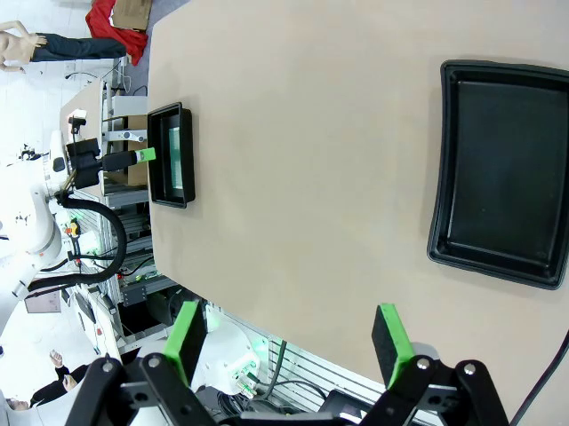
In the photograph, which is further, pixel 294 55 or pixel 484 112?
pixel 294 55

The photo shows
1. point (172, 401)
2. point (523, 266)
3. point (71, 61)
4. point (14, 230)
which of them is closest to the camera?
point (172, 401)

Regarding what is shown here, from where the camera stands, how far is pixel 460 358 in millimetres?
300

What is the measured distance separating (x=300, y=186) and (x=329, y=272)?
0.380 ft

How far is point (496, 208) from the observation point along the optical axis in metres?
0.257

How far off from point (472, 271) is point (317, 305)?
221mm

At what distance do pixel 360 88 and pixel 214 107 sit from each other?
26.0 cm

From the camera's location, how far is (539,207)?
228 mm

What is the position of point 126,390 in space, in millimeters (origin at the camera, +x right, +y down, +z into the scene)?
(-51, 54, 83)

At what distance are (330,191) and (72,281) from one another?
56.0 centimetres

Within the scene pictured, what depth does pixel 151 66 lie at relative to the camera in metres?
0.616

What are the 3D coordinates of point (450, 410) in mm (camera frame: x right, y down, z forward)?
(55, 63, 82)

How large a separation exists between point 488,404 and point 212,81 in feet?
1.776

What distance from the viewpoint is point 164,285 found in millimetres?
1853

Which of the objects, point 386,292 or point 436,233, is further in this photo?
point 386,292

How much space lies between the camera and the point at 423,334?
0.327m

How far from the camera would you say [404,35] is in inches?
11.11

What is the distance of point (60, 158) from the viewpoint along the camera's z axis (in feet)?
1.430

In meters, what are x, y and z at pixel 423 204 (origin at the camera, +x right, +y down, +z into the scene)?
(0.145, -0.017, 0.310)

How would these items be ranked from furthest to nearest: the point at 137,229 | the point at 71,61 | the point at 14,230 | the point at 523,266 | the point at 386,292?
the point at 71,61, the point at 137,229, the point at 14,230, the point at 386,292, the point at 523,266

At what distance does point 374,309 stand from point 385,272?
0.051 metres

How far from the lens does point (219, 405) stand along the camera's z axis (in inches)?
35.04

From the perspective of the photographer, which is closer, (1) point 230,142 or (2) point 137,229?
(1) point 230,142
